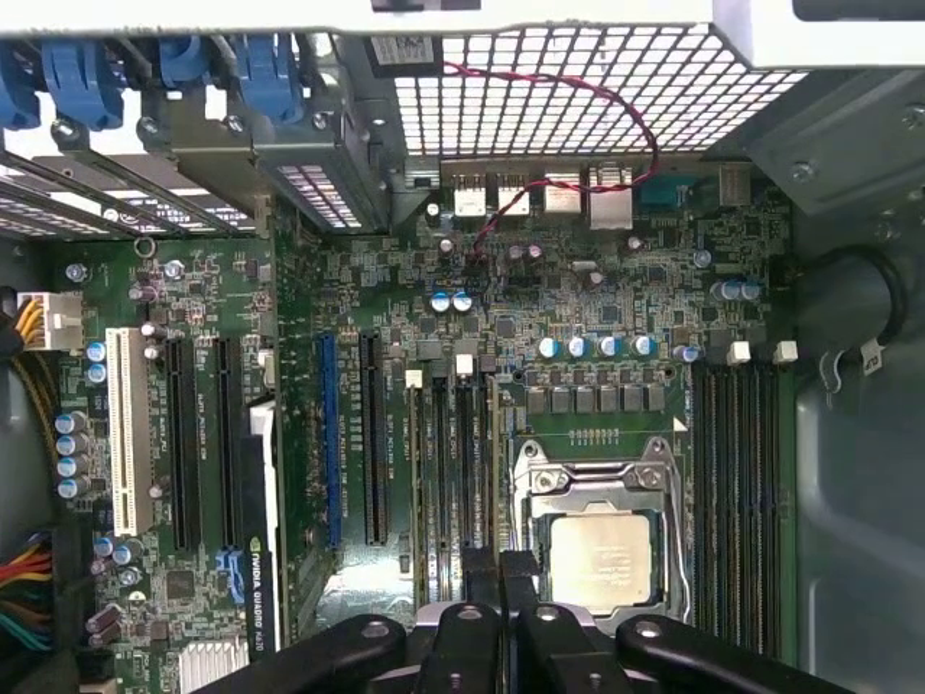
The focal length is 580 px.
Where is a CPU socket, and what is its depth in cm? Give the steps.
Location: (600, 555)
Edges: (518, 540), (679, 527)
Apparent size = sqrt((679 - 518)^2 + (540 - 527)^2) = 162 px
Actual size ≈ 7.1 cm
Depth = focal length * actual size / apparent size = 580 * 7.1 / 162 = 25.4 cm
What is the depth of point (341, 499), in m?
0.248
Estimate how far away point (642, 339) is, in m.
0.242
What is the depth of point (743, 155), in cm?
21.5
